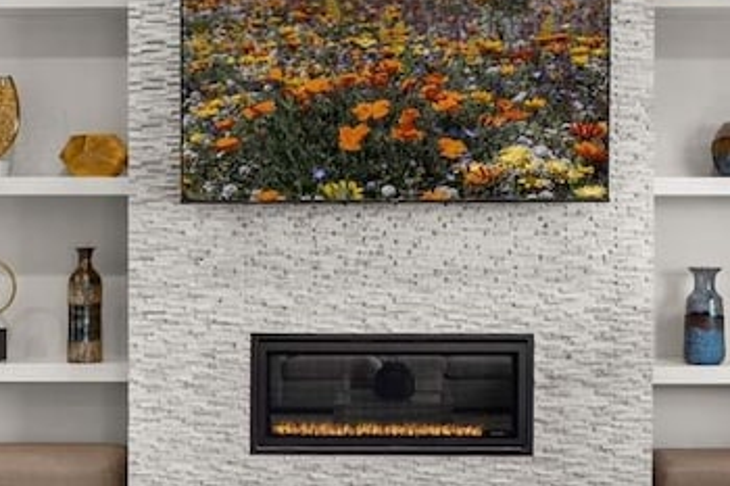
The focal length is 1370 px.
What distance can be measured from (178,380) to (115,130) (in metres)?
1.10

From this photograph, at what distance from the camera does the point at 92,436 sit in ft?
18.4

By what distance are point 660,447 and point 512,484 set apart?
81 centimetres

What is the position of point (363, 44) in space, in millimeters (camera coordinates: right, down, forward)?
(-4, -716, 4958)

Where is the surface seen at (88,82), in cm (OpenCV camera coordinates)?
(-111, -65, 556)

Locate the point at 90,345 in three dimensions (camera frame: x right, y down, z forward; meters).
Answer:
(-1.06, 0.40, 5.38)

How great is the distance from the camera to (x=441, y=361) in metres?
5.11

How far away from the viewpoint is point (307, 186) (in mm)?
4969

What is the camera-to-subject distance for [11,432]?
562 centimetres

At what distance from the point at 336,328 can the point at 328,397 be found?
0.27 metres

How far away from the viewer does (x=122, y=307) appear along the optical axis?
555cm

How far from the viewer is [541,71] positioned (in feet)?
16.2

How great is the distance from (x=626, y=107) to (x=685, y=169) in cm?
63

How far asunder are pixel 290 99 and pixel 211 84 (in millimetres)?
295

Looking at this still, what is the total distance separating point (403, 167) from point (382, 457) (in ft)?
3.50

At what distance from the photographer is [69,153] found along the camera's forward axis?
539 cm

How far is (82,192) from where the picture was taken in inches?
207

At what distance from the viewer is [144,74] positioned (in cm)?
507
